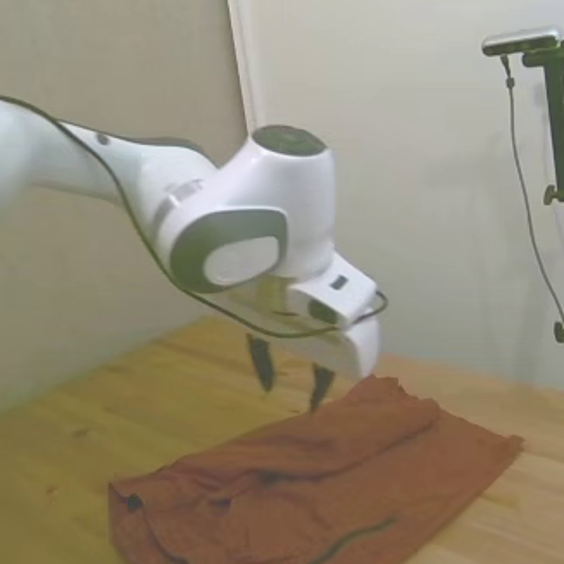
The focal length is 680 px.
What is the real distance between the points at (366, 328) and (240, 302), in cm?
15.2
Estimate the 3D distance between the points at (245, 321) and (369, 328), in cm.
15.3
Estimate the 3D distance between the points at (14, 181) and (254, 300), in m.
0.324
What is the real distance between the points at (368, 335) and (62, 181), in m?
0.325
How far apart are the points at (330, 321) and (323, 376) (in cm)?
11.1
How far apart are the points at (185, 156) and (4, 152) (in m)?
0.213
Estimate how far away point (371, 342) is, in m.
0.691
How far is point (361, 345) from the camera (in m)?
0.674
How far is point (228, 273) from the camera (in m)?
0.590
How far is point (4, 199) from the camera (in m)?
0.467
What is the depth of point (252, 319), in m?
0.753
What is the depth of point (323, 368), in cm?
74.0
